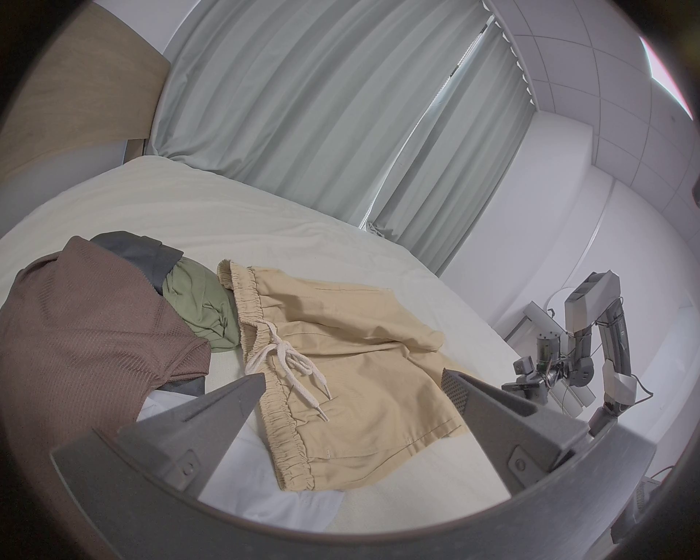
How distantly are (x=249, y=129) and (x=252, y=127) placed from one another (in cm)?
1.4

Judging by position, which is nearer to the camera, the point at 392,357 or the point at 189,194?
the point at 392,357

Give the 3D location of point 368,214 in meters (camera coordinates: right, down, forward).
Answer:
(0.142, -0.496, 1.382)

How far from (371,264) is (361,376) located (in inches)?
20.80

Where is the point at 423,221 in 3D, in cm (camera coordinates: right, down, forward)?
(68.1, -54.7, 164.4)

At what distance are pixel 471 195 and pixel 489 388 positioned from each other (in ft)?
7.055

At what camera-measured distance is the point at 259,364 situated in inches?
7.33

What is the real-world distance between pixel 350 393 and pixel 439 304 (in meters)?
0.670

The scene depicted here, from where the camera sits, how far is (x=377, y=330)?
287 millimetres

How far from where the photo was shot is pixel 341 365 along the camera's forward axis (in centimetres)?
26.2

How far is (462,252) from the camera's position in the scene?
2.042 meters

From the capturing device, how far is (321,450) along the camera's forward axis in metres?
0.141

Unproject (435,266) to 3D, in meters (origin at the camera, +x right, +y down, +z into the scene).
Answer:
(0.980, -0.158, 2.054)

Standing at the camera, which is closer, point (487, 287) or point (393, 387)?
point (393, 387)

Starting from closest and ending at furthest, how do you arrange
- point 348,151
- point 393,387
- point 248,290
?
point 248,290
point 393,387
point 348,151

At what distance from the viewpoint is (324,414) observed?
6.92 inches

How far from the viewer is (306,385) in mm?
206

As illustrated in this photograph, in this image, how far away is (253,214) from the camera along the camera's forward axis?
1.872 ft

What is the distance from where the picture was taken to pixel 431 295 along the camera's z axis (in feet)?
2.716

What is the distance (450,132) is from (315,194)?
3.768ft

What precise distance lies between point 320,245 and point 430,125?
1.269 metres

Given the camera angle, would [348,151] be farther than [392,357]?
Yes

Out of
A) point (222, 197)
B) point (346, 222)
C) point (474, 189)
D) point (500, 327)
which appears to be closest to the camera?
point (222, 197)
